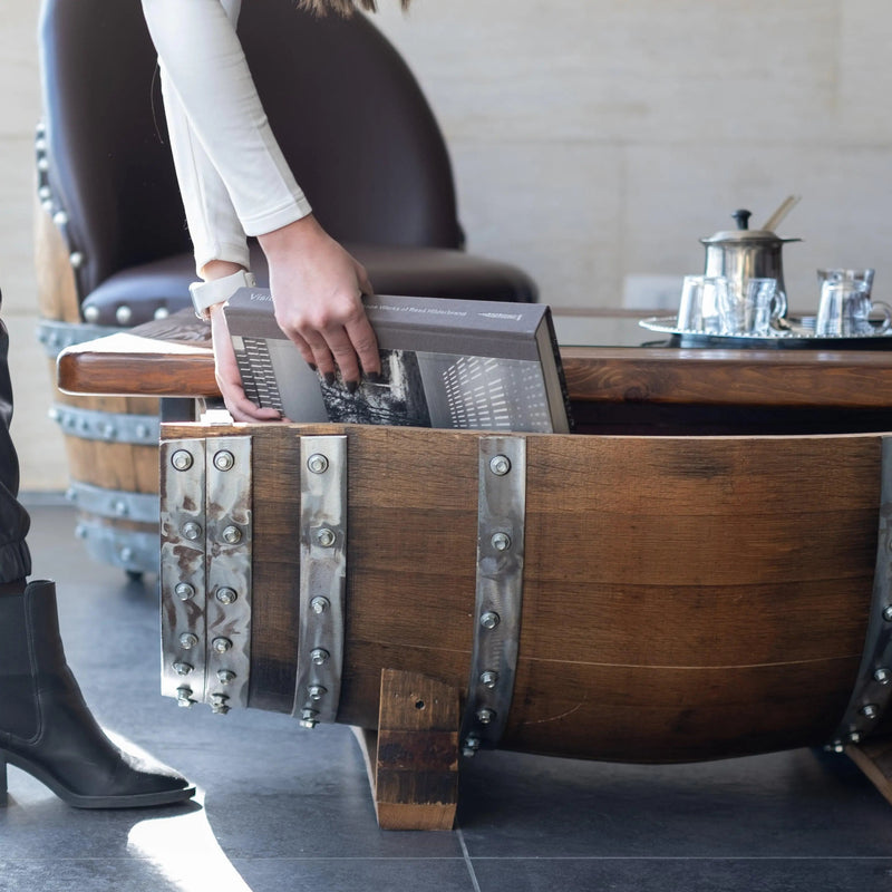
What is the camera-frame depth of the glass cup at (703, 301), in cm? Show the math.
Edges: (700, 275), (700, 333)
Actual size parallel to the image plane ~ 6.4 cm
Apparent size = 333 - 275 = 58 px
Focal length ~ 2650 px
Depth = focal length * actual size / apparent size = 2650 * 6.4 / 58 = 292.4 cm
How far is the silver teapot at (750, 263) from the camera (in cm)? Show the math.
Edges: (700, 241), (785, 285)
Actual size parallel to the image plane ~ 11.1 cm
Apparent size = sqrt((785 - 700)**2 + (285 - 241)**2) = 96 px
Depth = focal length * actual size / apparent size = 2650 * 11.1 / 96 = 306.4 cm
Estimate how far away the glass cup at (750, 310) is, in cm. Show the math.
Edges: (717, 307), (786, 307)
Actual size parallel to the image plane ~ 7.6 cm
Apparent size = 786 - 717 = 69 px
Depth = focal length * actual size / apparent size = 2650 * 7.6 / 69 = 291.9 cm
